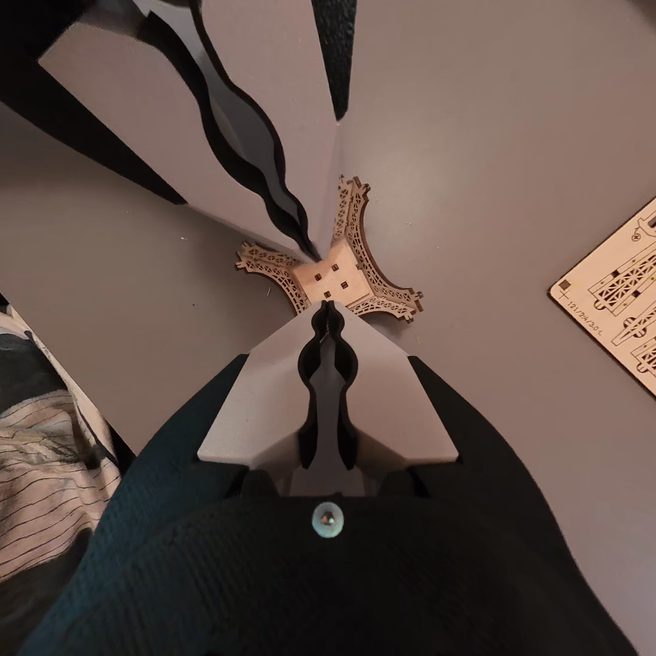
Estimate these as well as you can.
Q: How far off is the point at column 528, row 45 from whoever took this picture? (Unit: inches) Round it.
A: 5 in
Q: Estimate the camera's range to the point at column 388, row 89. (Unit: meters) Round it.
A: 0.15 m
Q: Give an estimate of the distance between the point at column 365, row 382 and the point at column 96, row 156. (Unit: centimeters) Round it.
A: 10 cm
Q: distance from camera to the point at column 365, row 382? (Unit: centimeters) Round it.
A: 8 cm
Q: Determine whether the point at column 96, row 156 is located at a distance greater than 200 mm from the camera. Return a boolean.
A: false
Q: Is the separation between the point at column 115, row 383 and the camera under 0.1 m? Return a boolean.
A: false
